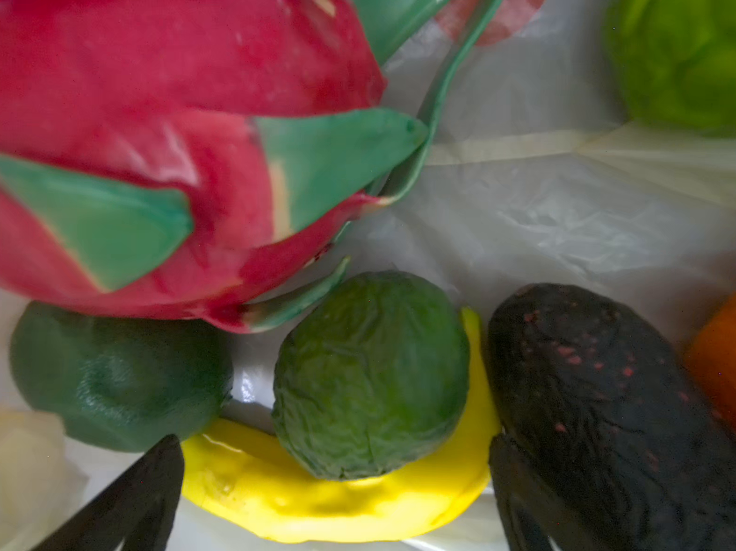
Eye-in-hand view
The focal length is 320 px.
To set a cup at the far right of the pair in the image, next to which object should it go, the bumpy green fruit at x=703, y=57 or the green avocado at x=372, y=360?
The bumpy green fruit

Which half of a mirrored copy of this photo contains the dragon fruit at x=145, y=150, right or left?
Right

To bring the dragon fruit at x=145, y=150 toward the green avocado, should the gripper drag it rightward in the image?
Yes

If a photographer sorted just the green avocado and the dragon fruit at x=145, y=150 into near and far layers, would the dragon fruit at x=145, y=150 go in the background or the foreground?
The foreground

